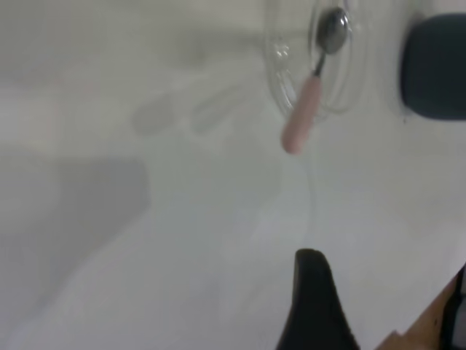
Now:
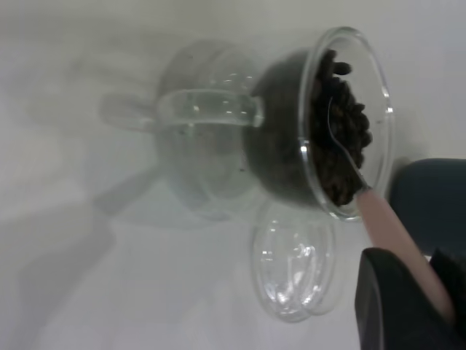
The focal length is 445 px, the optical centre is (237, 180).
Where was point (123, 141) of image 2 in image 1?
out of view
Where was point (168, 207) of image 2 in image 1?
out of view
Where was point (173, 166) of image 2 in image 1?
out of view
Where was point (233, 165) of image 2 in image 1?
out of view
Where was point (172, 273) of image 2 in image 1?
out of view
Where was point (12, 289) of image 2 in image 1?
out of view
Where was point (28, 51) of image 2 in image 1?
out of view
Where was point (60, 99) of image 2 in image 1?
out of view
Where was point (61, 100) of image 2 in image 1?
out of view
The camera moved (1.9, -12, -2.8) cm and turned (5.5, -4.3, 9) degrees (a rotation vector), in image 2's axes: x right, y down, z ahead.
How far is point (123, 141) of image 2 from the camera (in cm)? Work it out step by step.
Same point in image 1: out of view, so can't triangulate
Depth ≈ 21.2 cm
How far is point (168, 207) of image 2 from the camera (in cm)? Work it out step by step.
Same point in image 1: out of view, so can't triangulate
Depth ≈ 23.3 cm
